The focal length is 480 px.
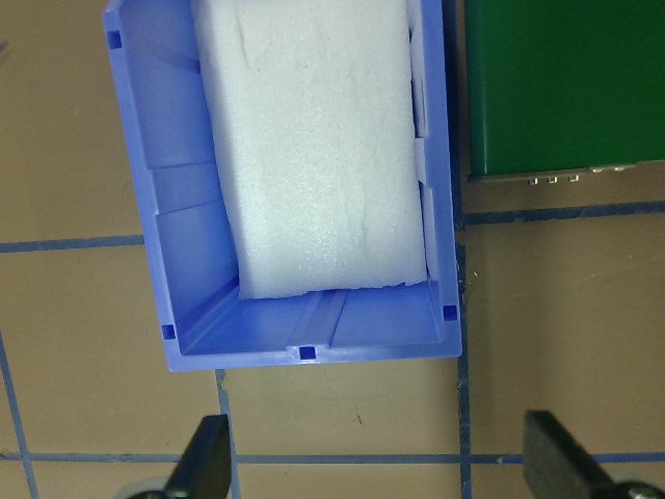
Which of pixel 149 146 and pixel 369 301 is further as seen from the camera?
pixel 369 301

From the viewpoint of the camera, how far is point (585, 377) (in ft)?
1.44

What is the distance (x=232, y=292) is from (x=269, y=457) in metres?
0.20

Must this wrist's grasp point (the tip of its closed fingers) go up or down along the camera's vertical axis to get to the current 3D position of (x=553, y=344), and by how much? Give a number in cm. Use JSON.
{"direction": "down", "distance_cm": 2.9}

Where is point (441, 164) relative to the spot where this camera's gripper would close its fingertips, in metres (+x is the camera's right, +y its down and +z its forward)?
(0.050, -0.108, 0.126)

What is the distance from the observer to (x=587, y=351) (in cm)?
43.4

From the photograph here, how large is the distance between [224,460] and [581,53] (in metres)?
0.33

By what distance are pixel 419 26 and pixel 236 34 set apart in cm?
17.2

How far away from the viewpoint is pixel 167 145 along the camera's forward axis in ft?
1.10

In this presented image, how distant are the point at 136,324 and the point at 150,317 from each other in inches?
0.67

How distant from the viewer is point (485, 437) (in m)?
0.46

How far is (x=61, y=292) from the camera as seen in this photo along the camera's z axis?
0.48m

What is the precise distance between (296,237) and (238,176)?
7.1 centimetres

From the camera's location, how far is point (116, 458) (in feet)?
1.69

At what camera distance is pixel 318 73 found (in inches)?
15.08

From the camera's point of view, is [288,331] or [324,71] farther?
[324,71]

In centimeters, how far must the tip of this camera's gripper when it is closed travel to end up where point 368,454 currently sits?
35.3

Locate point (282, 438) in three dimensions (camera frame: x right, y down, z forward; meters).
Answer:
(-0.056, 0.192, 0.487)

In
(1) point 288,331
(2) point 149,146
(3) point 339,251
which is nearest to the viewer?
(2) point 149,146

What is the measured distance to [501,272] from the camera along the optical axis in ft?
1.40

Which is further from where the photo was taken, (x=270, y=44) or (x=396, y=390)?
(x=396, y=390)

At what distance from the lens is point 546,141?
13.18 inches

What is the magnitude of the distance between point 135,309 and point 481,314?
0.33 meters

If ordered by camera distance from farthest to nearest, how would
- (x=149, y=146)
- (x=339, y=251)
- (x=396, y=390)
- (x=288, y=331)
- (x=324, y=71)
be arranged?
(x=396, y=390) → (x=339, y=251) → (x=324, y=71) → (x=288, y=331) → (x=149, y=146)

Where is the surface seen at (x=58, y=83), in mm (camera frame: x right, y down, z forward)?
(-252, -150, 434)

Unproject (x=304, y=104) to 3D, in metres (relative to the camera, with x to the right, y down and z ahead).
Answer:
(-0.026, -0.117, 0.389)

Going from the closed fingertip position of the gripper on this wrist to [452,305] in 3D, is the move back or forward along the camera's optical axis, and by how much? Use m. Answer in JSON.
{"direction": "forward", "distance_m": 0.140}
